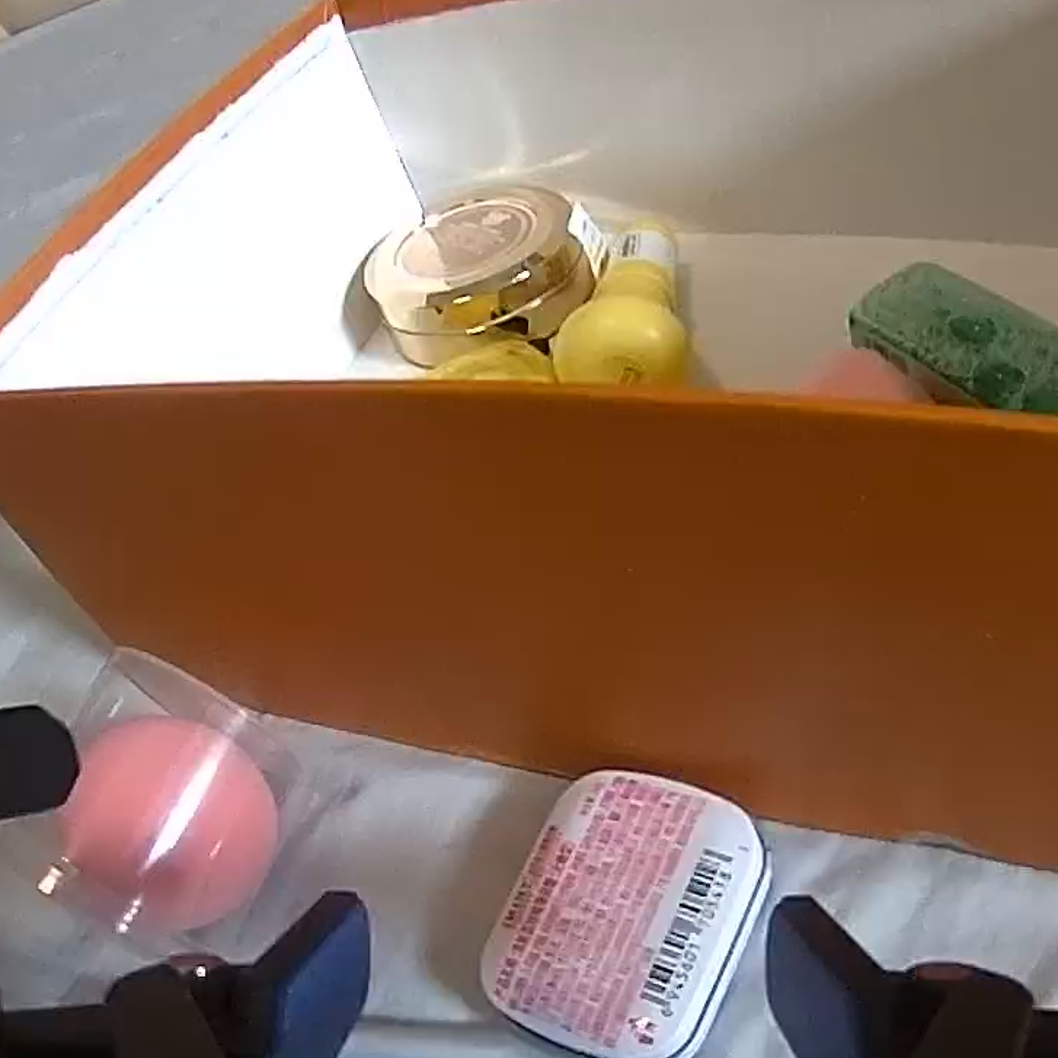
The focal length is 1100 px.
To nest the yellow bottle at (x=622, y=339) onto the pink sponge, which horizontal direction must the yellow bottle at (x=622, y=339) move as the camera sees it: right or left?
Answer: Right.
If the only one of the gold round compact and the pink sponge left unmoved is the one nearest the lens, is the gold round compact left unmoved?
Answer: No.
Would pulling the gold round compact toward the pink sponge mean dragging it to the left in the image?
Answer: No.
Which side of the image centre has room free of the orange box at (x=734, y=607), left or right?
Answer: Left.
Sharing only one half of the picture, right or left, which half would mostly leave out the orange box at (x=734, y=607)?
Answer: Left.
